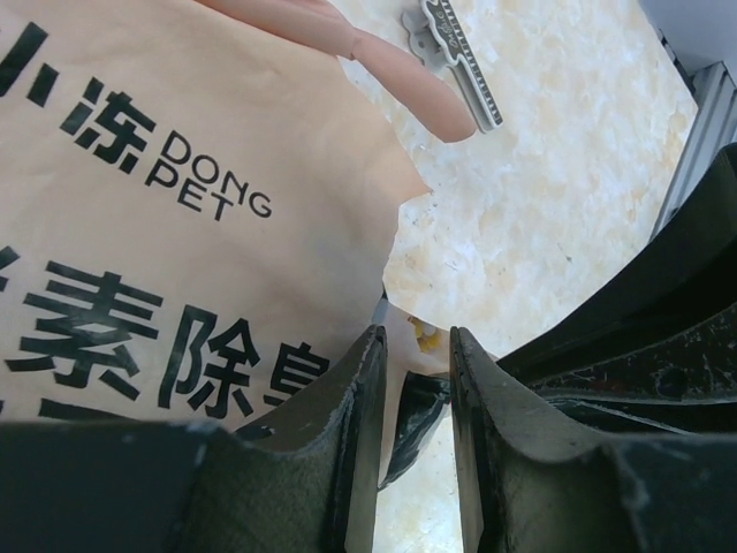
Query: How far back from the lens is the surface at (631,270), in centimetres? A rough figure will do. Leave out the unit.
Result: 14
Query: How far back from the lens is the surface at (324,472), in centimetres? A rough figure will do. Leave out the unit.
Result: 6
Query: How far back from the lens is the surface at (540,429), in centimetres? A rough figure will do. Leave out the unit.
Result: 7
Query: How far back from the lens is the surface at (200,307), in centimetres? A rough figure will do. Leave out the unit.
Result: 11
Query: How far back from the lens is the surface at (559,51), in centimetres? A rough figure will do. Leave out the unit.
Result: 41
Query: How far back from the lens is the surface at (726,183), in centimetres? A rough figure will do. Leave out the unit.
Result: 11
